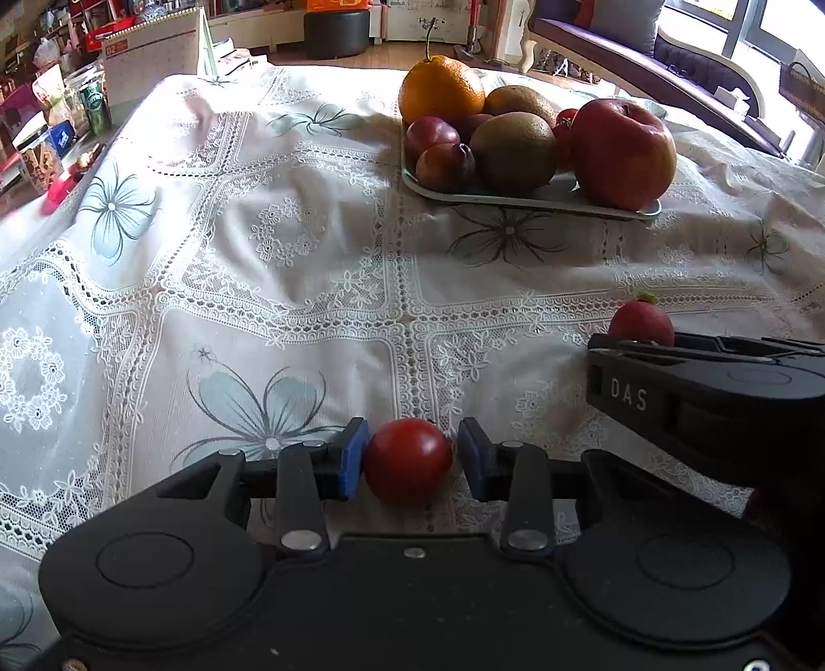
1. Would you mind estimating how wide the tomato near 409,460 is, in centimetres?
3.0cm
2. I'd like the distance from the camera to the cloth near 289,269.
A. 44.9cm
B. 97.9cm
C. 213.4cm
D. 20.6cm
D. 20.6cm
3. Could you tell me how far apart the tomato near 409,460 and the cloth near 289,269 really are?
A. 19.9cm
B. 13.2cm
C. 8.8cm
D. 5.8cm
B. 13.2cm
